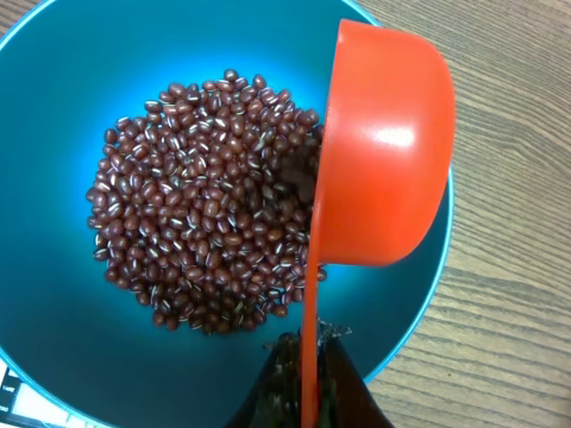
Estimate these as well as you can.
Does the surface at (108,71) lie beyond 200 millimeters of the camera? no
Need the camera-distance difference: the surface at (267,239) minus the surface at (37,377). 53 millimeters
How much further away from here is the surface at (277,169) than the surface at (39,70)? 40 millimeters
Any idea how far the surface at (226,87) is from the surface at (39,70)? 75 millimeters
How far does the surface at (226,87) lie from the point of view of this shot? 189 millimeters
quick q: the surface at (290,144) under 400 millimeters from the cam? yes
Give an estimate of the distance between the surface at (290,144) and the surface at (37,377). 129 millimeters
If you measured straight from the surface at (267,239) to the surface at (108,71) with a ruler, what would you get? 97 millimeters
